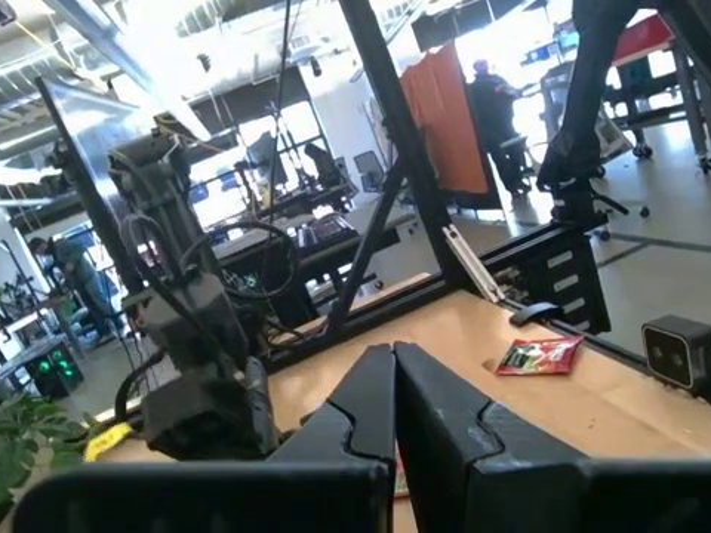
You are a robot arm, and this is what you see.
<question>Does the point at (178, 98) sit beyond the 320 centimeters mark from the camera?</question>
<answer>yes</answer>
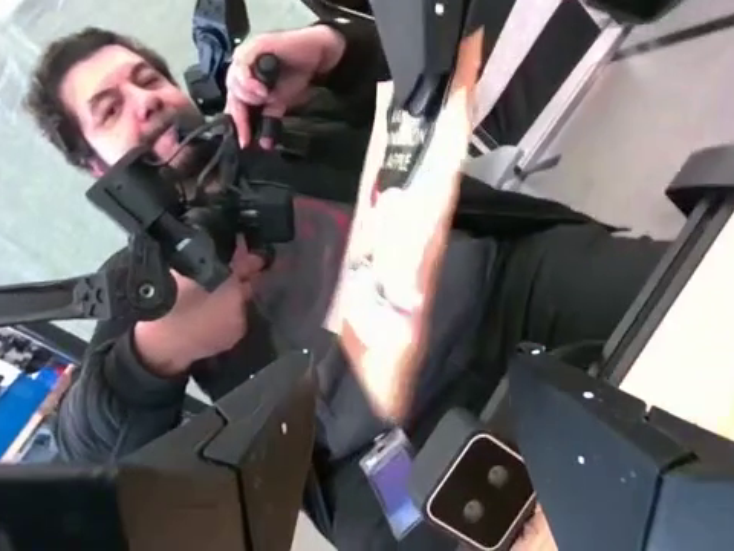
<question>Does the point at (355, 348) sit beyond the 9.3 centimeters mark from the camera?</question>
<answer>yes</answer>
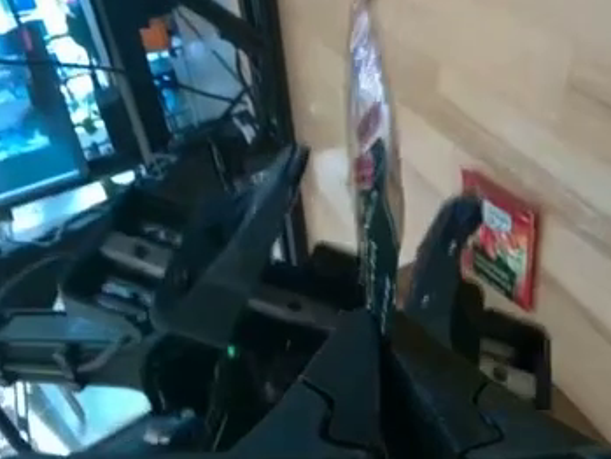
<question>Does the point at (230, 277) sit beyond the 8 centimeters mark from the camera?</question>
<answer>yes</answer>
